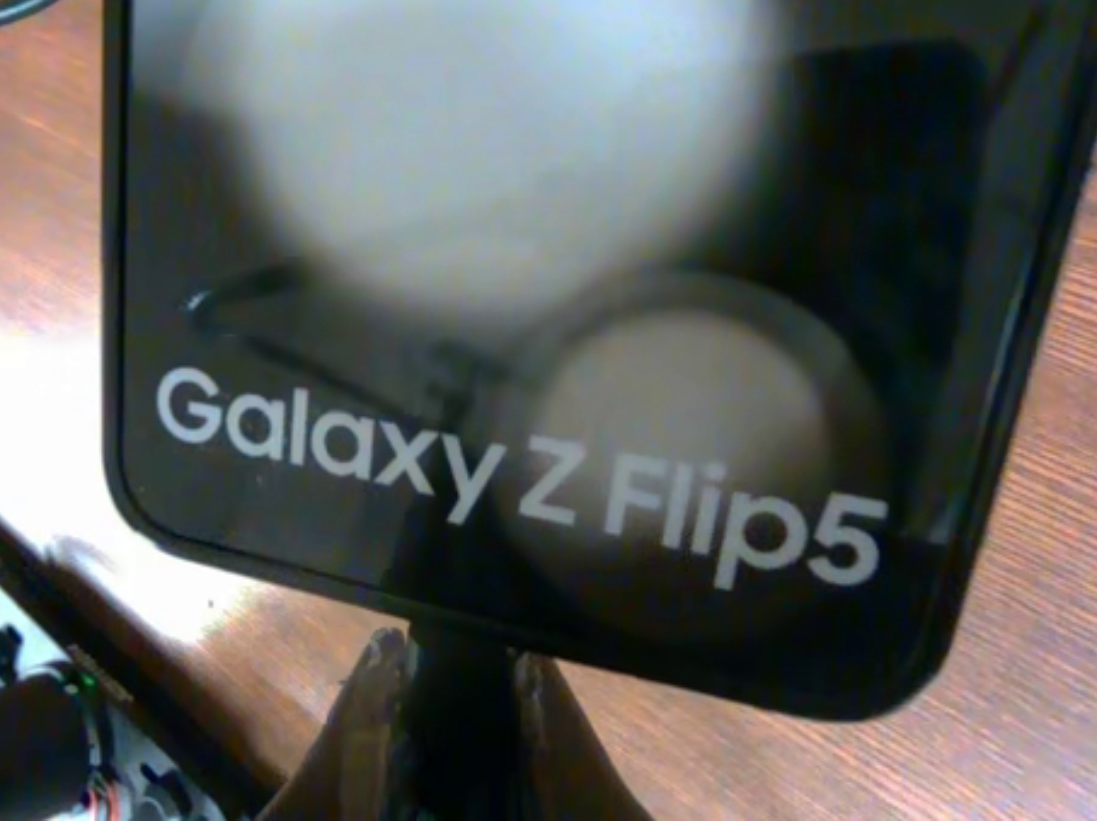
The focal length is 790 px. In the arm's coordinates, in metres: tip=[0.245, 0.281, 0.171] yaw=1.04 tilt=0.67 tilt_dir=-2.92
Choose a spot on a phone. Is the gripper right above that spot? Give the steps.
Phone: pixel (604, 267)
Where the gripper would land: (742, 514)
Error right in the image ≈ 0.028 m (as if seen from straight overhead; perspective puts the point's pixel left of the landing spot)
Error up in the image ≈ 0.042 m
Image right, in the arm's axes = (cos(yaw), sin(yaw)) = (cos(1.04), sin(1.04)) = (0.506, 0.862)
Image up, in the arm's axes = (-sin(yaw), cos(yaw)) = (-0.862, 0.506)
Move = error right × image right + error up × image up = 0.028 × (0.506, 0.862) + 0.042 × (-0.862, 0.506) = (-0.022, 0.045) m
Target = tip + move = (0.245, 0.281) + (-0.022, 0.045) = (0.223, 0.326) m
Length of the move = √((-0.022)² + 0.045²) = 0.050 m
Lined up (within 0.02 m)? 0.050 ≥ 0.02, so no
